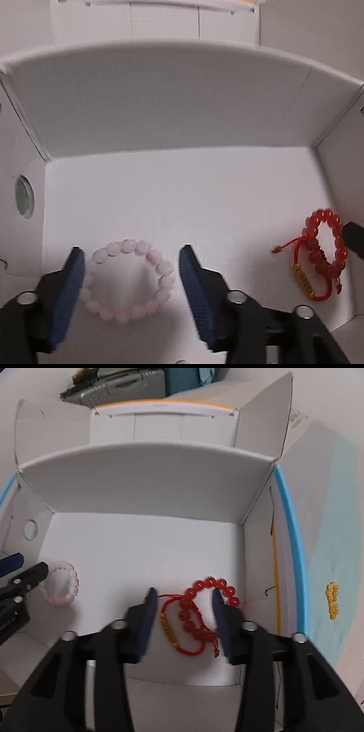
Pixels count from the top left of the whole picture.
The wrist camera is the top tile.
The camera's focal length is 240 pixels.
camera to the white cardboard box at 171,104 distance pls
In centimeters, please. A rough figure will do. 18 centimeters
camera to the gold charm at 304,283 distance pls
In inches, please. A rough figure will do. 8 inches
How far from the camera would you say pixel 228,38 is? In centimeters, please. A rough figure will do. 35 centimeters
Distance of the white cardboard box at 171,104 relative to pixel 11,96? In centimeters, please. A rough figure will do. 12 centimeters
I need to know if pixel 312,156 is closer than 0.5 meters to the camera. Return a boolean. true
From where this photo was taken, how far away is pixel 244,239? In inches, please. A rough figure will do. 8 inches
